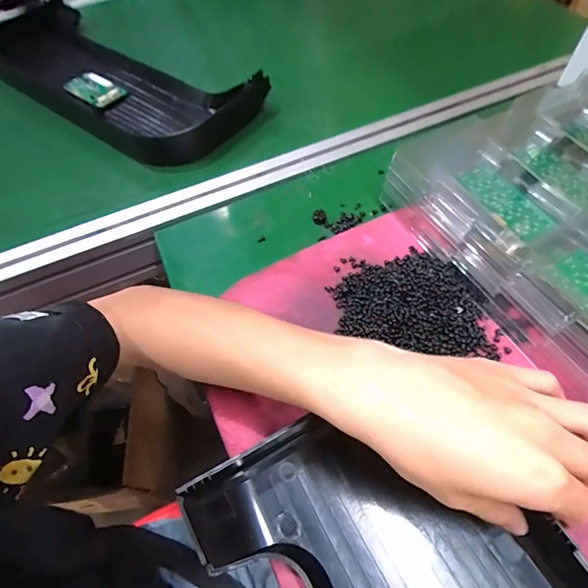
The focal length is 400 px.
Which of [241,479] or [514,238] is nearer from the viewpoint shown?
[241,479]

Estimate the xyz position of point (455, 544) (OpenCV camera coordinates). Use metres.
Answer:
(0.103, 0.160, 0.261)

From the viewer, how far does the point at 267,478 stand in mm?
284

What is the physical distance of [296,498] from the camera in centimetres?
27.8

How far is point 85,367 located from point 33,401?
36mm

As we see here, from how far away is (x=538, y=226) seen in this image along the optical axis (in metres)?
0.34

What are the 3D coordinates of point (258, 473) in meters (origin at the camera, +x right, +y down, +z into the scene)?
(-0.025, 0.127, 0.285)

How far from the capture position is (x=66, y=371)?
0.844 ft

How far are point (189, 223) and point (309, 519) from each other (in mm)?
307

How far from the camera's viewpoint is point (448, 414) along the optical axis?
197 mm

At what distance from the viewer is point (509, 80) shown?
1.777 ft

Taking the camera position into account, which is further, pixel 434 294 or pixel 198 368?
pixel 434 294

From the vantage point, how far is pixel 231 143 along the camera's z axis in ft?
1.63

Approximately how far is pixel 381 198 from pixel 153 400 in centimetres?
80.9

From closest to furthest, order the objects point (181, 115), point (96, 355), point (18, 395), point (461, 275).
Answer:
point (18, 395), point (96, 355), point (461, 275), point (181, 115)

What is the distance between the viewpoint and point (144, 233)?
437mm

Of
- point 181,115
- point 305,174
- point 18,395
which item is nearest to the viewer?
point 18,395

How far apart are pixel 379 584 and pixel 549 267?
255 millimetres

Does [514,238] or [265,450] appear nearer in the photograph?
[265,450]

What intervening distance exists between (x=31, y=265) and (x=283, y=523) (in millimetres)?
362

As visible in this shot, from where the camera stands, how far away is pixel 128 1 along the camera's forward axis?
0.63 metres

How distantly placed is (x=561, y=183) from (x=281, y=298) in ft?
0.92

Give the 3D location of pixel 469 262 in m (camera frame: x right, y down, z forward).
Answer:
(0.151, -0.027, 0.345)
